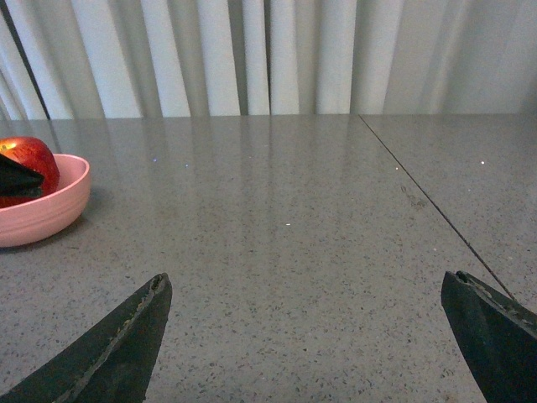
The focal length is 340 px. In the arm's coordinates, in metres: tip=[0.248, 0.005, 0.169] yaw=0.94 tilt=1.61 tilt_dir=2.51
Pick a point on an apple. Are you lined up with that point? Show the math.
Apple: at (28, 151)
Going straight down, the gripper lands: below the image
Gap right in the image ≈ -0.251 m
Gap up in the image ≈ 0.240 m
Image right, in the arm's axes = (cos(yaw), sin(yaw)) = (cos(0.94), sin(0.94)) = (0.590, 0.808)
Image up, in the arm's axes = (-sin(yaw), cos(yaw)) = (-0.808, 0.590)
Move = gap right × image right + gap up × image up = -0.251 × (0.590, 0.808) + 0.240 × (-0.808, 0.590) = (-0.342, -0.061) m
Target = tip + move = (0.248, 0.005) + (-0.342, -0.061) = (-0.094, -0.056) m
Distance to move = √((-0.342)² + (-0.061)²) = 0.347 m
Lined up (within 0.02 m)? 0.347 ≥ 0.02, so no
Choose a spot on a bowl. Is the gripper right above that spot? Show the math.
Bowl: at (30, 222)
Going straight down, the gripper lands: below the image
Gap right in the image ≈ -0.221 m
Gap up in the image ≈ 0.173 m
Image right, in the arm's axes = (cos(yaw), sin(yaw)) = (cos(0.94), sin(0.94)) = (0.590, 0.808)
Image up, in the arm's axes = (-sin(yaw), cos(yaw)) = (-0.808, 0.590)
Move = gap right × image right + gap up × image up = -0.221 × (0.590, 0.808) + 0.173 × (-0.808, 0.590) = (-0.270, -0.076) m
Target = tip + move = (0.248, 0.005) + (-0.270, -0.076) = (-0.022, -0.071) m
Distance to move = √((-0.270)² + (-0.076)²) = 0.280 m
Lined up (within 0.02 m)? 0.280 ≥ 0.02, so no
